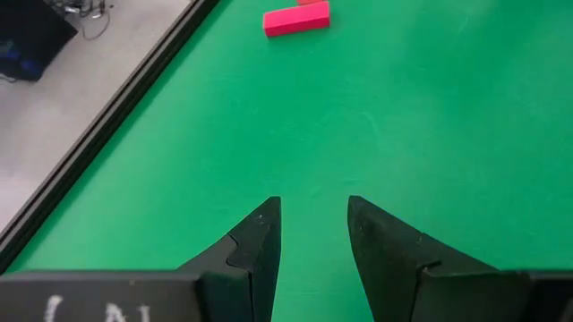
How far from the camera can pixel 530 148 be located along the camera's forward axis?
22.8cm

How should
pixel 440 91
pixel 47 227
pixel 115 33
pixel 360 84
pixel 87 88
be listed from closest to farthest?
pixel 440 91
pixel 360 84
pixel 47 227
pixel 87 88
pixel 115 33

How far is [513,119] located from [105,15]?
7.937 ft

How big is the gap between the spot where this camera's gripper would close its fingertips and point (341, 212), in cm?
14.1

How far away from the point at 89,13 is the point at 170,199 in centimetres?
237.0

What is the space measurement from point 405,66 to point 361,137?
0.088 meters

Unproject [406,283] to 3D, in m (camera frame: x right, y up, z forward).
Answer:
(0.027, -0.027, 0.066)

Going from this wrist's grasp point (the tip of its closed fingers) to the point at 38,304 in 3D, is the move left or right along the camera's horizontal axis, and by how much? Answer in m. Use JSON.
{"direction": "left", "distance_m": 0.041}

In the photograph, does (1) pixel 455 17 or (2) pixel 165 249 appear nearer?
(2) pixel 165 249

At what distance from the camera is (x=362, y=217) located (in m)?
0.091

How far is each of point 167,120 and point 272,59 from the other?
0.138 m

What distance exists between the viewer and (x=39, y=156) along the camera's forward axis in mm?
1546

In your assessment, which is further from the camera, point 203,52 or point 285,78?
point 203,52

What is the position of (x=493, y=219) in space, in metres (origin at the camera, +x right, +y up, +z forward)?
(0.153, -0.042, 0.215)

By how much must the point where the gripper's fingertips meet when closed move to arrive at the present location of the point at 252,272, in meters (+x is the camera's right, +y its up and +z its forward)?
(-0.017, -0.003, -0.051)

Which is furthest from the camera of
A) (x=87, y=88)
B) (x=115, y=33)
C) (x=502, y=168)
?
(x=115, y=33)

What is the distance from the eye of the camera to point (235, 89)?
32.5 cm

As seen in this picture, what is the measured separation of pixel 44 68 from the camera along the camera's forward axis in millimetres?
1842

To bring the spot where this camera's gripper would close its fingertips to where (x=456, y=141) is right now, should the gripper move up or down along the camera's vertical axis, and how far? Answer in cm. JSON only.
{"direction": "up", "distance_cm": 3.8}

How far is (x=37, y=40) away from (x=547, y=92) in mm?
2428

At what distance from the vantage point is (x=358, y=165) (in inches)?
10.13

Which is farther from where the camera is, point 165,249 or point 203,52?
point 203,52

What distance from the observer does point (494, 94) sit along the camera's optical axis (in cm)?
25.2

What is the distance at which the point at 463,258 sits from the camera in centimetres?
6.2

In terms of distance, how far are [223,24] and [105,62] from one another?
176.5 centimetres

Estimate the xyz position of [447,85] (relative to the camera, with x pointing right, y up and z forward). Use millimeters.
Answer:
(146, 73, 266)

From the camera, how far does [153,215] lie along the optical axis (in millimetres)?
286
